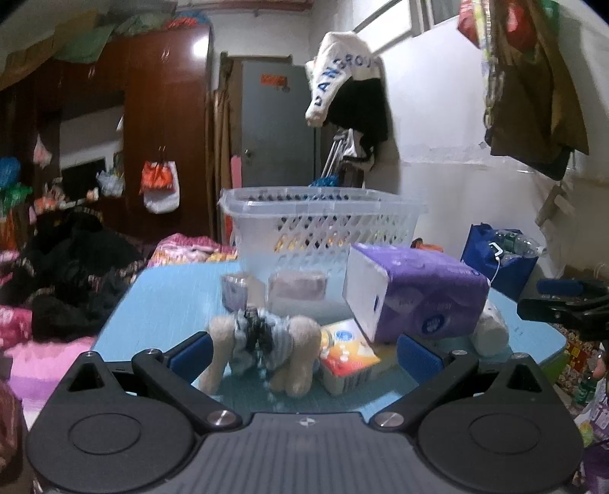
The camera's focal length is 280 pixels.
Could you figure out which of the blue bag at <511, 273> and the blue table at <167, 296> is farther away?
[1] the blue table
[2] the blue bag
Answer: [2] the blue bag
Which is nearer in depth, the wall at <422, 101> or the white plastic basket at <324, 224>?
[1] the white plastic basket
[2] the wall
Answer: [1] the white plastic basket
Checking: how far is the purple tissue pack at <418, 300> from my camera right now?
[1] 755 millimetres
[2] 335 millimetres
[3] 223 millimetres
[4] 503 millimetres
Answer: [3] 223 millimetres
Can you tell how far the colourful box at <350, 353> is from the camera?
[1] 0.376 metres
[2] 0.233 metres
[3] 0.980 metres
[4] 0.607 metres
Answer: [2] 0.233 metres
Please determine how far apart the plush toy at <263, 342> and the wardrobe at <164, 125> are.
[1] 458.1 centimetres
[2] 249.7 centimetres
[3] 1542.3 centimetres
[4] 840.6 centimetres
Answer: [2] 249.7 centimetres
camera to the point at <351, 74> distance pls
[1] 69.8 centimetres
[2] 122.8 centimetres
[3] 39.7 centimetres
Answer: [2] 122.8 centimetres
